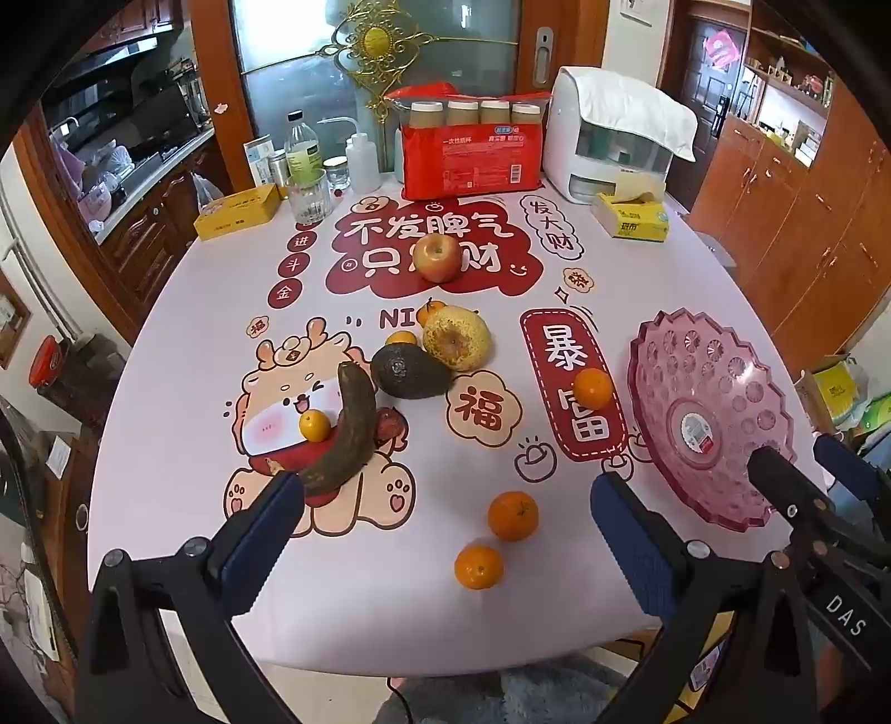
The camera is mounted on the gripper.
> Moving the pink dish at pixel column 719, row 424 away from the photo's centre by pushing: which side is the pusher on, left or right?
Left
> If the items were numbered upward starting from the bottom of the picture, which of the apple or the small orange at pixel column 315, row 425 gets the larger number?
The apple
